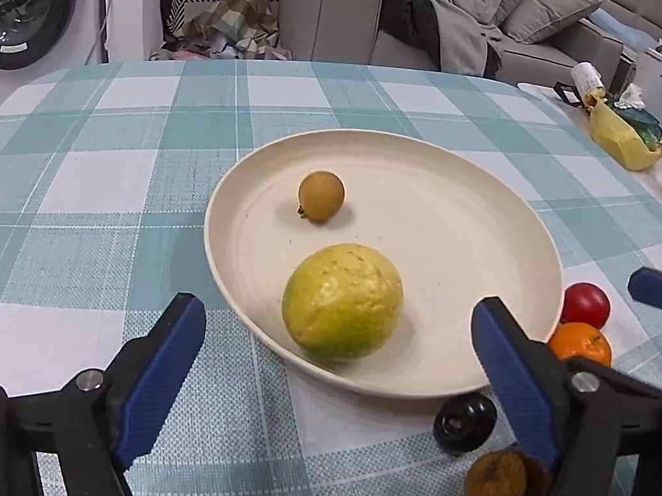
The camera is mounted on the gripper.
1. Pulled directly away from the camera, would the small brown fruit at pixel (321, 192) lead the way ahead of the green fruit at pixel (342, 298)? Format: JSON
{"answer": "yes"}
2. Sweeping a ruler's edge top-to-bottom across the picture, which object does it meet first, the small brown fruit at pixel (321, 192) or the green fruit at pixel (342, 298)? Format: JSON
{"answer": "the small brown fruit"}
